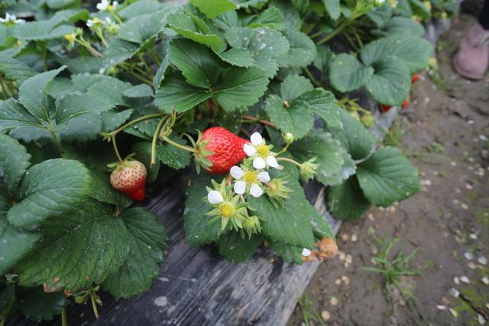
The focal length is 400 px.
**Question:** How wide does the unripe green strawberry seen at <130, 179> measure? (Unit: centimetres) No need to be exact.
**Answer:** 3 centimetres

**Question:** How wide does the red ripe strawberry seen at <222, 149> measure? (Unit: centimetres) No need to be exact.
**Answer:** 3 centimetres

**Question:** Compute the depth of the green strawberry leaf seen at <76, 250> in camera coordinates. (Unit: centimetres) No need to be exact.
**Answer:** 27 centimetres

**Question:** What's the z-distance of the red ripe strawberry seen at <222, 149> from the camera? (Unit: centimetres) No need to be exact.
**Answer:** 29 centimetres

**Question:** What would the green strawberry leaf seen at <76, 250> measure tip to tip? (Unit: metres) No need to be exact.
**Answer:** 0.08 metres

